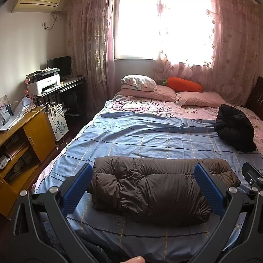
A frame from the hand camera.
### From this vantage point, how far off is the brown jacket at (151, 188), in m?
0.37 m

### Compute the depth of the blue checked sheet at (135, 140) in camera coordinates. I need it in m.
0.77 m

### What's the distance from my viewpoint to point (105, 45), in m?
1.41 m

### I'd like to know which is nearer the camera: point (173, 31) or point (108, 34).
Point (173, 31)

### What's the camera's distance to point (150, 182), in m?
0.39 m

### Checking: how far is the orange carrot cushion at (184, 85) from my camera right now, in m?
1.41 m

